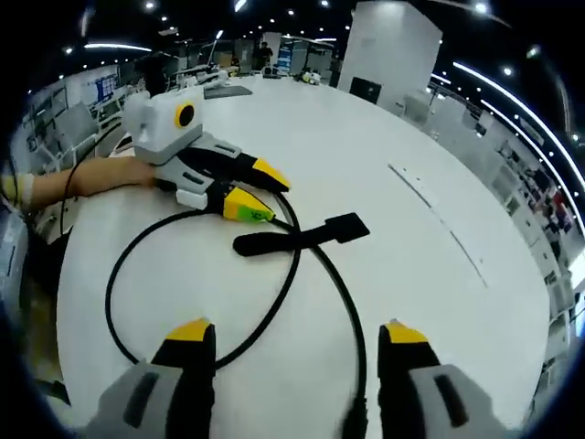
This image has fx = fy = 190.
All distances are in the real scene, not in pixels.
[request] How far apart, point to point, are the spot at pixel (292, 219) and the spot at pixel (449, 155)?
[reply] The spot at pixel (292, 219) and the spot at pixel (449, 155) sit about 812 millimeters from each other.
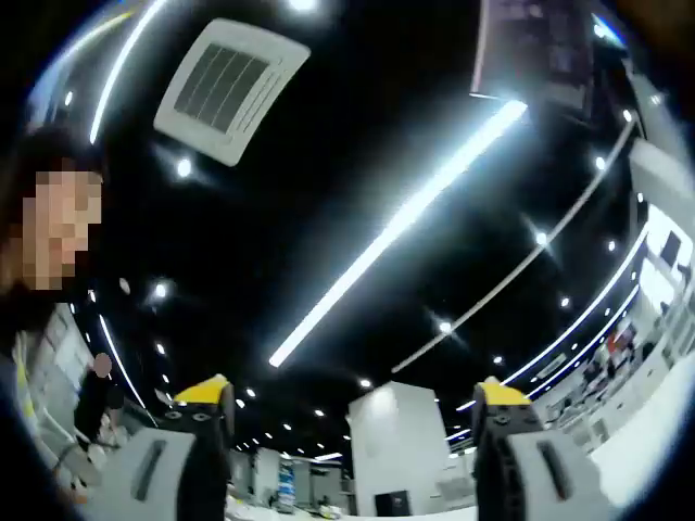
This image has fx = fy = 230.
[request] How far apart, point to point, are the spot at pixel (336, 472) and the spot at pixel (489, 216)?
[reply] The spot at pixel (336, 472) and the spot at pixel (489, 216) sit about 7106 millimeters from each other.
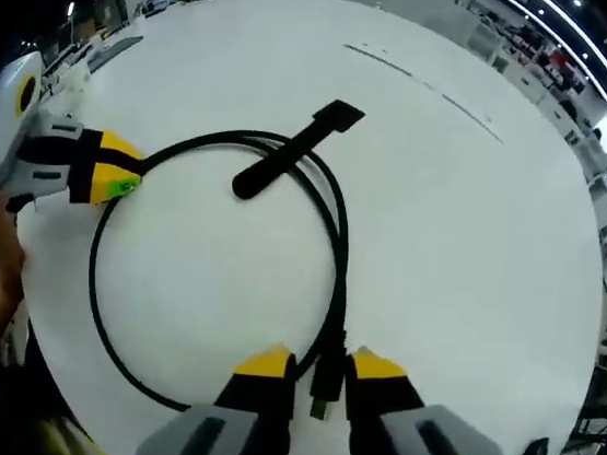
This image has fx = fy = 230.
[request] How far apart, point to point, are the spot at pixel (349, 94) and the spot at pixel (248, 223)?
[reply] The spot at pixel (349, 94) and the spot at pixel (248, 223) sit about 179 millimeters from each other.
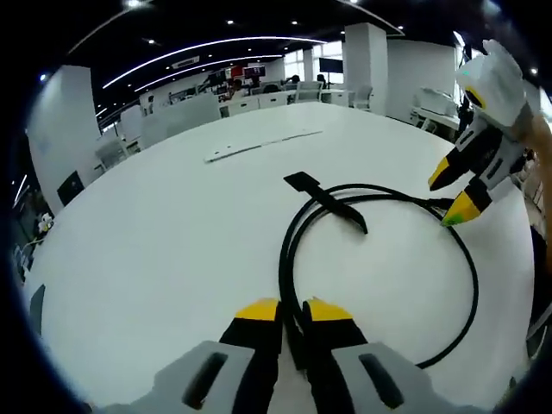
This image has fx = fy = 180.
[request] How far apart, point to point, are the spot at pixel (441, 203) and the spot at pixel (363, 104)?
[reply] The spot at pixel (441, 203) and the spot at pixel (363, 104) sit about 3498 millimeters from each other.
